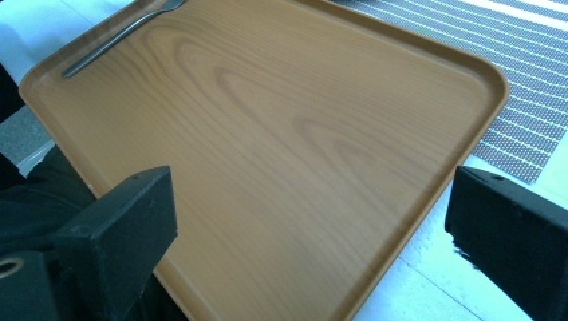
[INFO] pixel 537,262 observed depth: 0.065 m
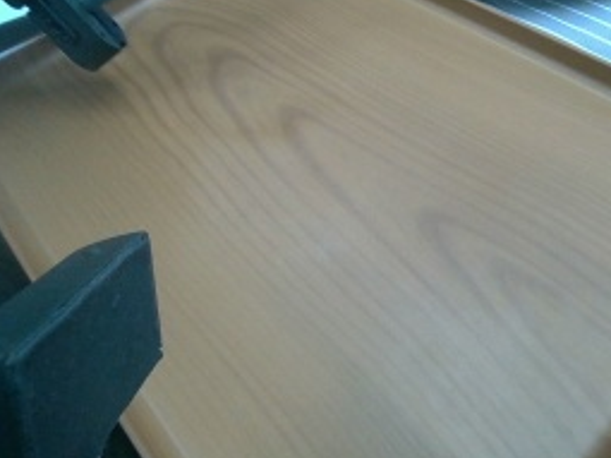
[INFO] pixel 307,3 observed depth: 0.329 m
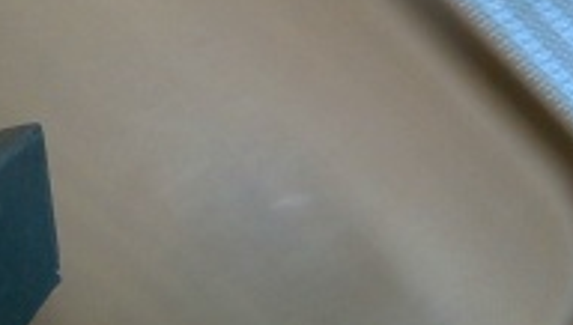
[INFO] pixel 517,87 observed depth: 0.155 m
